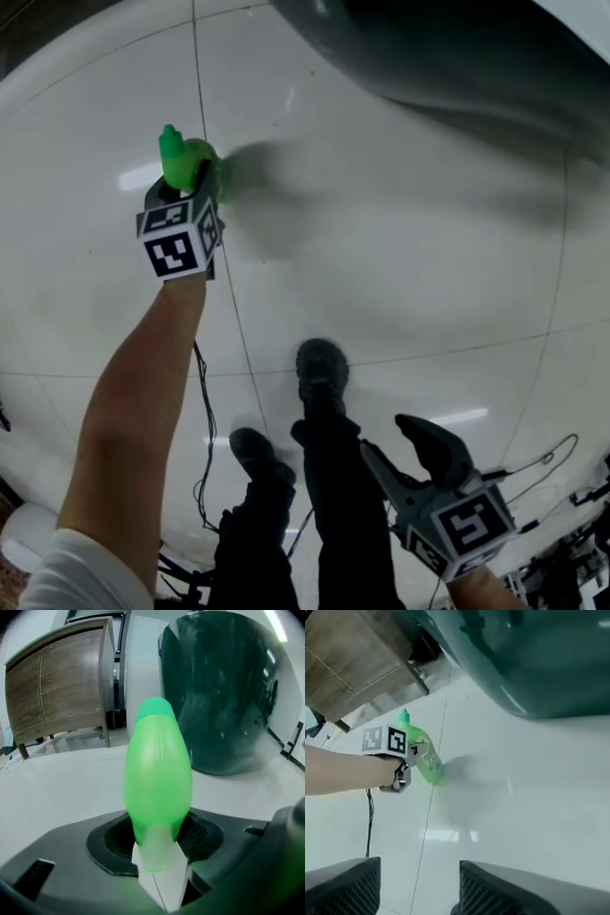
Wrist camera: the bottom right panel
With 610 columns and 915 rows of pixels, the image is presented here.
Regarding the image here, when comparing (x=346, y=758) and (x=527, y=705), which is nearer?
(x=346, y=758)

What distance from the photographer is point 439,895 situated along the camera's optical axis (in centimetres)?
37.5

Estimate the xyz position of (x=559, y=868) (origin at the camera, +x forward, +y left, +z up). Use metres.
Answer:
(0.317, -0.213, -0.208)

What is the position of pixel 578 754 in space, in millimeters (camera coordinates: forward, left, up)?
(426, -304, 22)

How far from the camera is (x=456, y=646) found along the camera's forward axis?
0.40m

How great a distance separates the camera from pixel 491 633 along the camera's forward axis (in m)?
0.31

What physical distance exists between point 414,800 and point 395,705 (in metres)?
0.69

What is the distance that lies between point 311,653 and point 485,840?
1.10m

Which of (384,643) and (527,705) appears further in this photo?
(384,643)

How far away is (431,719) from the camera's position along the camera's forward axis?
2.545 ft

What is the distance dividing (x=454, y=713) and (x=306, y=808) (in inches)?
43.64

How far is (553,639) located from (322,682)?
1.08 m

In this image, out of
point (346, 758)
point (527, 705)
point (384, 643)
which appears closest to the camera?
point (346, 758)

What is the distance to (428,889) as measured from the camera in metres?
0.39

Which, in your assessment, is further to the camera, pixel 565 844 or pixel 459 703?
pixel 459 703

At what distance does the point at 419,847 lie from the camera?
46.8cm

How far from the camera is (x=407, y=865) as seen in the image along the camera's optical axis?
45.2 cm

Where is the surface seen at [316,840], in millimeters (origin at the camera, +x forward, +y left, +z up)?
(688, 703, -398)

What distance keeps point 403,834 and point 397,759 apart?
27.3 centimetres

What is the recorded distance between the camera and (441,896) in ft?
1.22

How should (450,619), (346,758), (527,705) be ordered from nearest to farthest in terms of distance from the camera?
(346,758) < (450,619) < (527,705)

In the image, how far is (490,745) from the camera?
56.4 cm

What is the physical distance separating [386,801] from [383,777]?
0.32m
